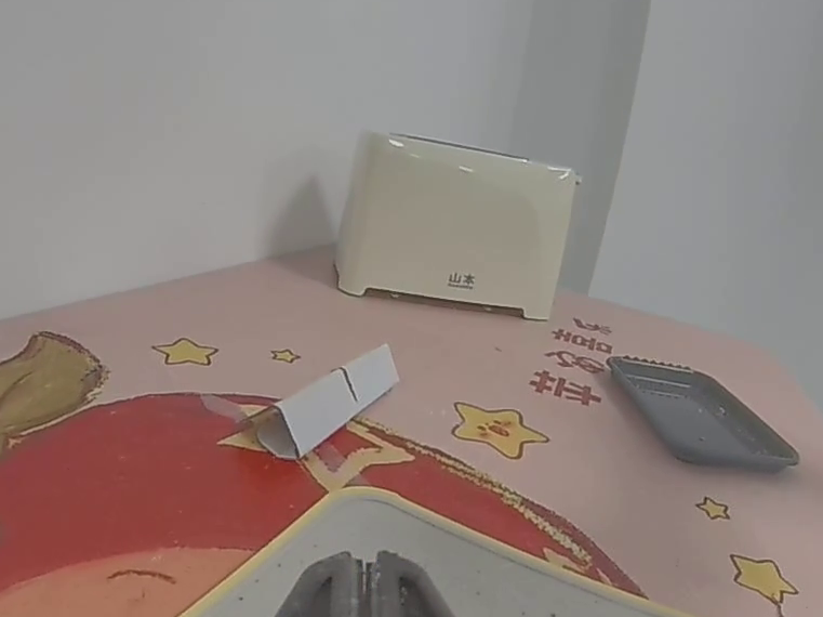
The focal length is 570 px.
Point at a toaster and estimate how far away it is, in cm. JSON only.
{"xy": [455, 228], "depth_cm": 55.2}
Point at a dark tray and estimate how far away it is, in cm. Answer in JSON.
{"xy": [701, 411], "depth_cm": 38.2}
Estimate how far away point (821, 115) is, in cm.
103.8
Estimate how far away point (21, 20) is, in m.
0.31
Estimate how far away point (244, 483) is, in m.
0.24
